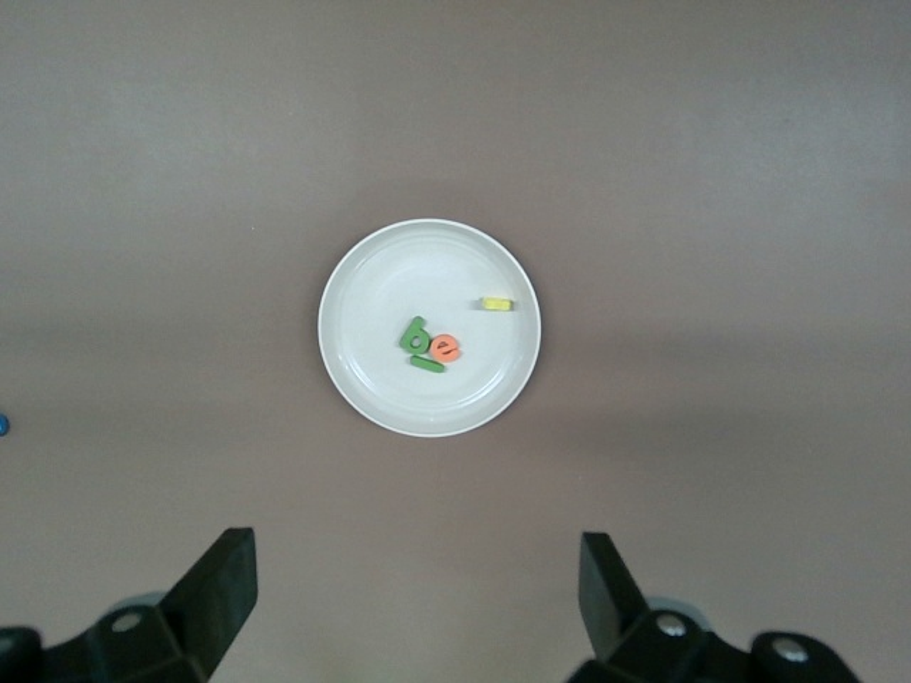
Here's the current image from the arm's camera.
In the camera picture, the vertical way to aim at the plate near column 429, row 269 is up.
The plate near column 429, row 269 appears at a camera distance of 0.495 m.
